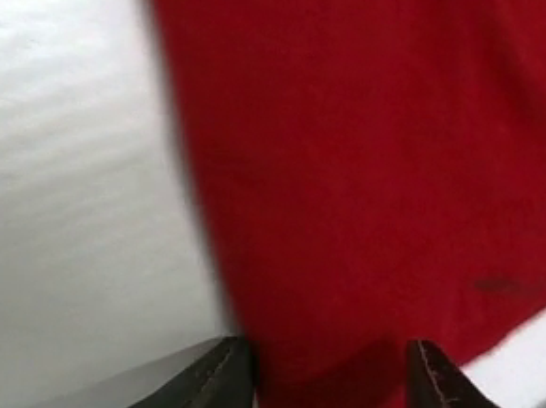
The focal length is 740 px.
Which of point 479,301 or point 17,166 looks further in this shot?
point 479,301

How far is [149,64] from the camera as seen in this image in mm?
127

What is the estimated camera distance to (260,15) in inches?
5.22

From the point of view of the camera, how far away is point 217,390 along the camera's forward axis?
0.379 feet

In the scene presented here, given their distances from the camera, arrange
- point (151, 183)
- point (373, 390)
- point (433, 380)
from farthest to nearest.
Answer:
point (373, 390) → point (151, 183) → point (433, 380)

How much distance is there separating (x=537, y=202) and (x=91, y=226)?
4.25 inches

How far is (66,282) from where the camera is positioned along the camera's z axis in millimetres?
128

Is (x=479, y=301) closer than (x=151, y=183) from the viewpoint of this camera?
No

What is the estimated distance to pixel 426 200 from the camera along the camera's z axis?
0.161 m

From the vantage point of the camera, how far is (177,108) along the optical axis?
0.429ft

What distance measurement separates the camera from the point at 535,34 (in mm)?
167

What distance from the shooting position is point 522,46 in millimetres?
164

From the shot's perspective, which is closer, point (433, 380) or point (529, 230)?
point (433, 380)

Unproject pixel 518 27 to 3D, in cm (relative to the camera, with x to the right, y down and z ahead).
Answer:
(5.5, -3.9, 16.3)

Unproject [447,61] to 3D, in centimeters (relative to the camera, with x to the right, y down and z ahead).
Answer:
(3.7, -3.0, 15.8)

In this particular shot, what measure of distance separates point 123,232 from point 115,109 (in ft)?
0.069

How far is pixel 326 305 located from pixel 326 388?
0.019 meters

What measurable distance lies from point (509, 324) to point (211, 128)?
0.098 meters

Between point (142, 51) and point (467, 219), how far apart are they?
0.084m

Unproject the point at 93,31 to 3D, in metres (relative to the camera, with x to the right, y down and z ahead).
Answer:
(-0.028, -0.027, 0.121)

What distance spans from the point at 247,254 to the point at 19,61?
5.2 centimetres

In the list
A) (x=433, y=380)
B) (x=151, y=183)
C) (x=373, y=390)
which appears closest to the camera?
(x=433, y=380)

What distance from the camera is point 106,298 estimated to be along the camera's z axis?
0.434 feet
